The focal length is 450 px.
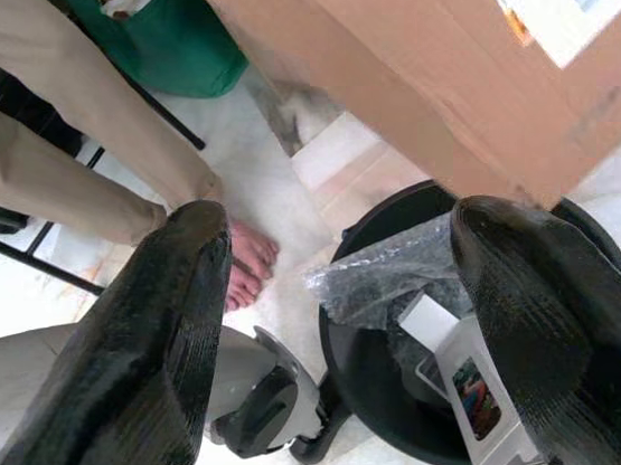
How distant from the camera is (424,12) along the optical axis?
0.188 m

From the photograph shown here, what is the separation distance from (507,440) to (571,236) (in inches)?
12.52

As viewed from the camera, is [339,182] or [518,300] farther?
[339,182]

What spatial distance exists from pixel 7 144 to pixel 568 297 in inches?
29.97

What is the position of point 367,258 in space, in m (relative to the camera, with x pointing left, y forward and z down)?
(-0.055, 0.435, 0.025)

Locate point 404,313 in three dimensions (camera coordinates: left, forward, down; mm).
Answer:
(-104, 499, 90)

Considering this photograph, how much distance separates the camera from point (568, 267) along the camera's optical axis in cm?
6.3

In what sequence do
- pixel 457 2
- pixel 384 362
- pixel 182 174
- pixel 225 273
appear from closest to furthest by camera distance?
pixel 225 273 < pixel 457 2 < pixel 384 362 < pixel 182 174

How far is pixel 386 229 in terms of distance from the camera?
47.7 centimetres

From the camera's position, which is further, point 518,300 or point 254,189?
point 254,189

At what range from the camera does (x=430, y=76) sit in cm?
19.7

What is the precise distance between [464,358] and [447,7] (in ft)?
1.095

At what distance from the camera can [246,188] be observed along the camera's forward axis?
1.021m

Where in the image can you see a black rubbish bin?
(400, 426)

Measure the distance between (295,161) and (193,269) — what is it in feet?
2.719

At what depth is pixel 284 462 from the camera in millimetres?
722

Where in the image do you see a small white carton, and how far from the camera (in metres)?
(467, 386), 0.400 metres

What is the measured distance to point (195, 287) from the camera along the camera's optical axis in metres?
0.068

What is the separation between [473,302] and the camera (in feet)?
0.308
